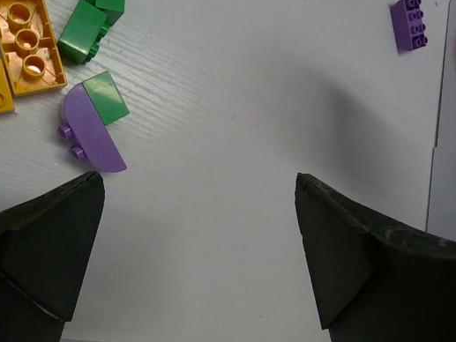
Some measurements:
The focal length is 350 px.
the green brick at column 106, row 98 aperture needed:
18 mm
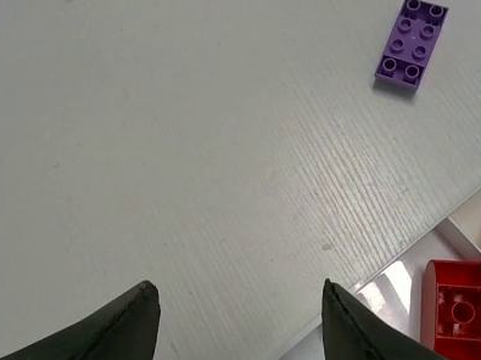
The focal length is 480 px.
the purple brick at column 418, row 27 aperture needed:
30 mm
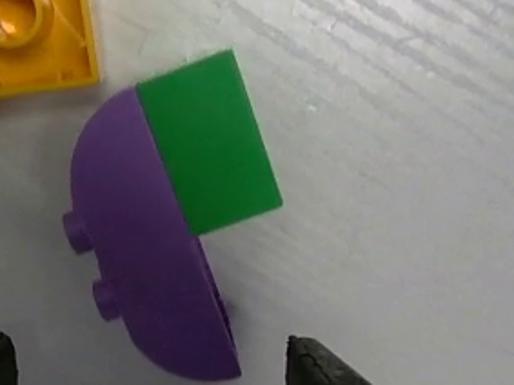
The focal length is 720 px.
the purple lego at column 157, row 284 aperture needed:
19 mm
